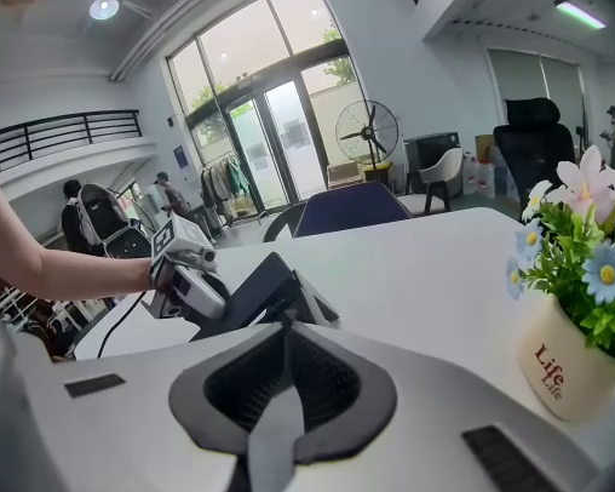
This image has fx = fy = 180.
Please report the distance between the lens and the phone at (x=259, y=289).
approximately 0.20 m
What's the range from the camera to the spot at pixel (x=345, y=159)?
approximately 3.00 m
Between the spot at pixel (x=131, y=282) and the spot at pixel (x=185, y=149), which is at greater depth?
the spot at pixel (x=185, y=149)
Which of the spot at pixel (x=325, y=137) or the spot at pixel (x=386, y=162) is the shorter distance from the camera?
the spot at pixel (x=386, y=162)
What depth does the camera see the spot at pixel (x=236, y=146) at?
approximately 3.09 m
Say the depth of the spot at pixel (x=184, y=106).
approximately 2.75 m
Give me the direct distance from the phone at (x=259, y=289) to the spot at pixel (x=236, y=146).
approximately 3.74 m
